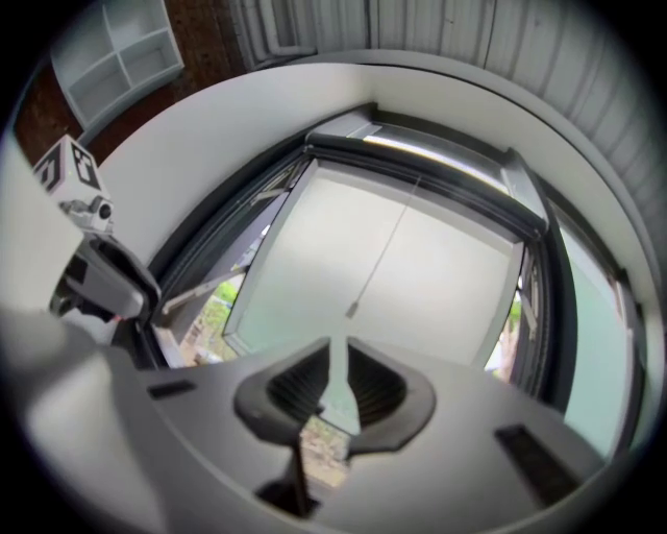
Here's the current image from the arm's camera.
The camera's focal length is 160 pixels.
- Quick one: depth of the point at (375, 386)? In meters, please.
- 0.070 m.
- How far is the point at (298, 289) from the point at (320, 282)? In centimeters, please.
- 7.9 cm.
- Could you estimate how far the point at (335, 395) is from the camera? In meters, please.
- 0.396 m.
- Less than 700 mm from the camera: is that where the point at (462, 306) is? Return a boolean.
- True
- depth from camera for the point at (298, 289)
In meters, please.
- 0.496 m.
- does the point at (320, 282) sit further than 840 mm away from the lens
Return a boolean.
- False
